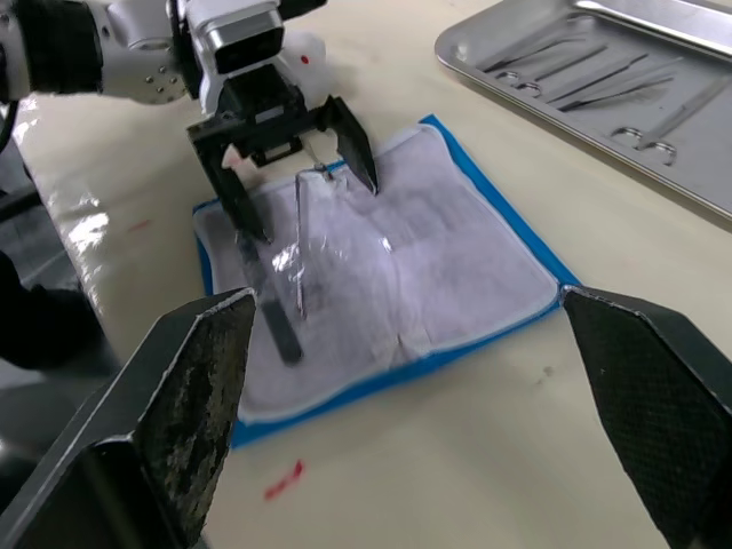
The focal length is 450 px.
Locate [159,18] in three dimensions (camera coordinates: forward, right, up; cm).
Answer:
(30.0, -13.8, 17.0)

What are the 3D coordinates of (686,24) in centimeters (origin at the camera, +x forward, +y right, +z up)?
(37.0, 27.1, 20.6)

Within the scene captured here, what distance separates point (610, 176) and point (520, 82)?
11.9 centimetres

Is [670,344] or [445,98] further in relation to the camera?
[445,98]

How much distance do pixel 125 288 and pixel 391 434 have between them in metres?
0.185

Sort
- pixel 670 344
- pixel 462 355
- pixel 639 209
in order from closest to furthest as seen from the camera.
1. pixel 670 344
2. pixel 462 355
3. pixel 639 209

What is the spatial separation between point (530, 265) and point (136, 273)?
9.21 inches

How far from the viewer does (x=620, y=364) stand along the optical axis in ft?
0.257

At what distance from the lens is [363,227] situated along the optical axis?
10.57 inches

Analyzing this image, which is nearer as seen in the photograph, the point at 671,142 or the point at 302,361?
the point at 302,361

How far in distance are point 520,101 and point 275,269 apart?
0.728 ft

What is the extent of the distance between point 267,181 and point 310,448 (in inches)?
7.16

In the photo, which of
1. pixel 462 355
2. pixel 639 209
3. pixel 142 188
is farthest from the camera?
pixel 142 188

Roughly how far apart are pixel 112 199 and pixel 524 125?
11.93 inches

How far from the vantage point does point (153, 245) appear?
0.292m

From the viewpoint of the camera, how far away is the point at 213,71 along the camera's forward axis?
10.19 inches

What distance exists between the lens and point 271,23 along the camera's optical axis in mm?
238

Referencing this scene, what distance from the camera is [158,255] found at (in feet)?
0.939

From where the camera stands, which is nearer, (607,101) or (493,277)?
(493,277)

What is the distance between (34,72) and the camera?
10.99 inches

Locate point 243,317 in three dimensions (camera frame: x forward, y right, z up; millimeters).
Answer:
(92, -25, -10)

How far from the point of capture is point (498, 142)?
1.026ft

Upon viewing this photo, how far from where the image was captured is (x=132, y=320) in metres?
0.258
